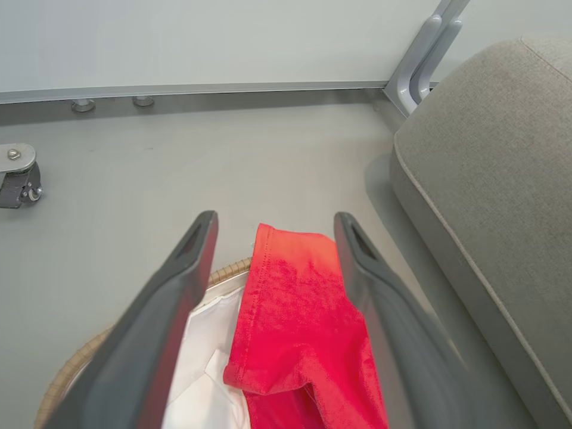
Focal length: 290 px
Give the depth of the red clothing @ column 298, row 309 relative to the camera.
A) 47 cm
B) 18 cm
C) 29 cm
=> C
How far does the camera sit from the spot at column 531, row 55?
A) 34 cm
B) 21 cm
C) 13 cm
=> A
i need the depth for the spot at column 549, row 195
A) 15 cm
B) 32 cm
=> B
Estimate, in the real 3D scene, the distance from the spot at column 549, row 195 to the red clothing @ column 298, row 309.
A) 30 cm
B) 57 cm
C) 108 cm
=> A
